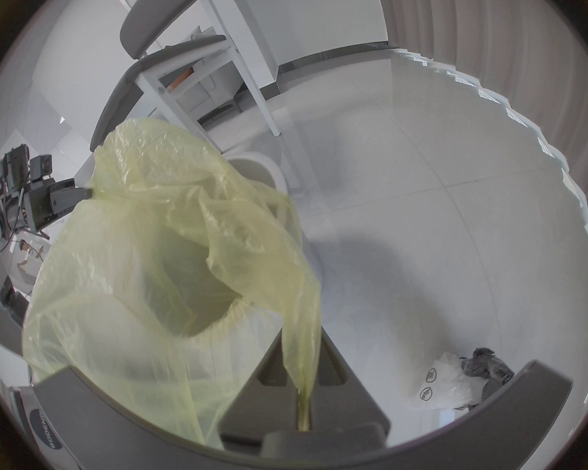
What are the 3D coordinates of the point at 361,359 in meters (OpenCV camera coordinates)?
(0.114, 0.216, 0.237)

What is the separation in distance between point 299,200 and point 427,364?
0.452 meters

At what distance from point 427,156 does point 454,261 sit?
0.971 ft

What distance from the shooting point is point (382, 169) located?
0.388 m

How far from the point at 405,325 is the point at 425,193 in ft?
0.952

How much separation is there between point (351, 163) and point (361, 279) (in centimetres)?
31.4

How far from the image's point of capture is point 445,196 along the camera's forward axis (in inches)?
11.67

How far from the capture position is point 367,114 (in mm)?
519

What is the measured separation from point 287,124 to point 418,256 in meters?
0.716

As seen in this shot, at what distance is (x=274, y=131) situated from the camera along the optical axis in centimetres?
62.3

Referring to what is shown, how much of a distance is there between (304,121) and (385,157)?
0.406m

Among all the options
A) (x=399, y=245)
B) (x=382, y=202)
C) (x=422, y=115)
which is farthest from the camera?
(x=422, y=115)

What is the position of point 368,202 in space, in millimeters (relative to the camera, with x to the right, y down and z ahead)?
(172, -76, 364)

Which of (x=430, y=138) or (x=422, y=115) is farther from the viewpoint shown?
(x=422, y=115)

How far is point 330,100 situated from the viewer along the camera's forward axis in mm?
656

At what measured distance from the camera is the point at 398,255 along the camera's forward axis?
292 mm

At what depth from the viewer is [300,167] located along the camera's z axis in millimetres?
496

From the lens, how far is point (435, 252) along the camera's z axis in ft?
0.863

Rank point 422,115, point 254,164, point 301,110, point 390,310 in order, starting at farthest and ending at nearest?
point 301,110, point 422,115, point 390,310, point 254,164

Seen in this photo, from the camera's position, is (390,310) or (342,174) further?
(342,174)

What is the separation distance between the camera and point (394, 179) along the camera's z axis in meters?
0.364

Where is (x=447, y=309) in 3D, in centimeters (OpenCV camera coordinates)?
(27.2, 13.3, 21.4)
